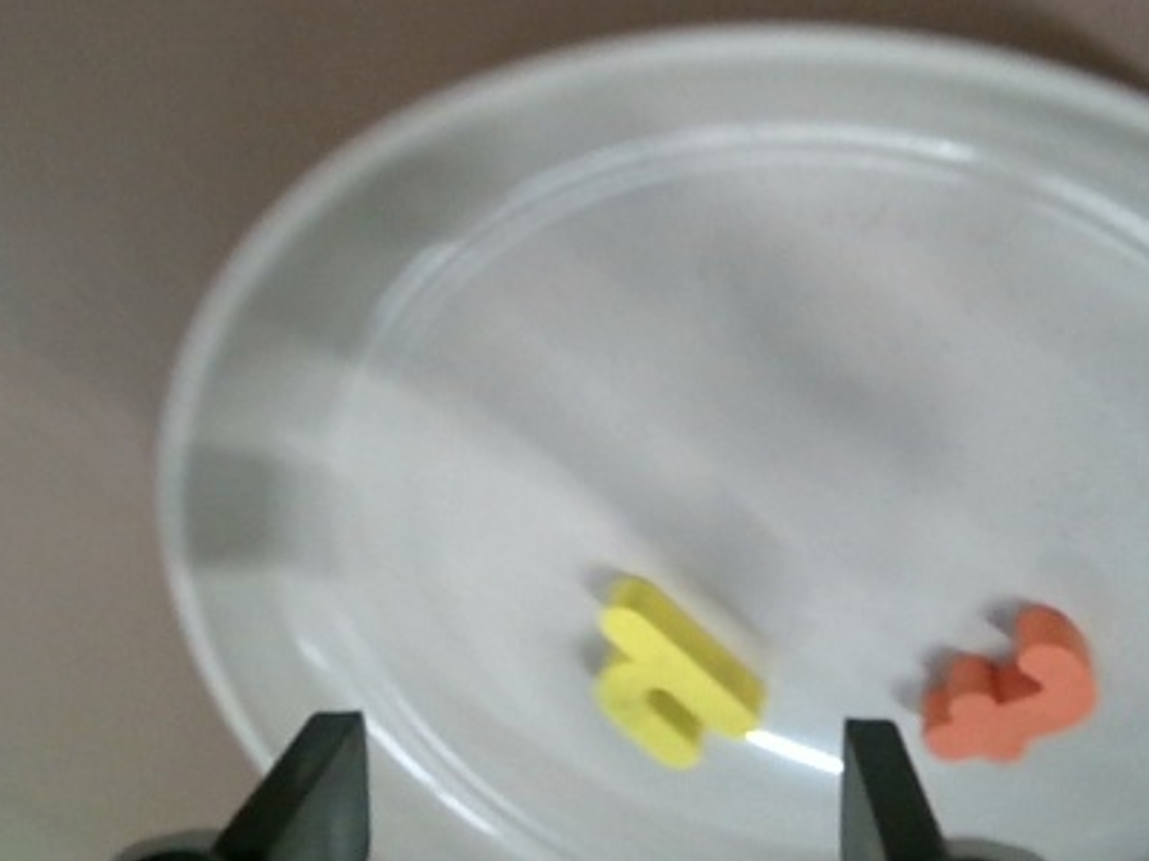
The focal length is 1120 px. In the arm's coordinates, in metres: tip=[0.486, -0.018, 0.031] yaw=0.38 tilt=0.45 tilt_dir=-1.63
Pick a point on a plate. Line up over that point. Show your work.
Plate: pixel (871, 341)
Going straight down, the gripper lands at: (649, 640)
Gap right in the image ≈ 0.032 m
Gap up in the image ≈ 0.058 m
Image right, in the arm's axes = (cos(yaw), sin(yaw)) = (cos(0.38), sin(0.38)) = (0.929, 0.371)
Image up, in the arm's axes = (-sin(yaw), cos(yaw)) = (-0.371, 0.929)
Move = gap right · image right + gap up · image up = 0.032 · (0.929, 0.371) + 0.058 · (-0.371, 0.929) = (0.008, 0.066) m
New position = tip + move = (0.486, -0.018) + (0.008, 0.066) = (0.494, 0.048) m
Length of the move = √(0.008² + 0.066²) = 0.066 m
Lined up to begin with (within 0.02 m)? 0.066 ≥ 0.02, so no
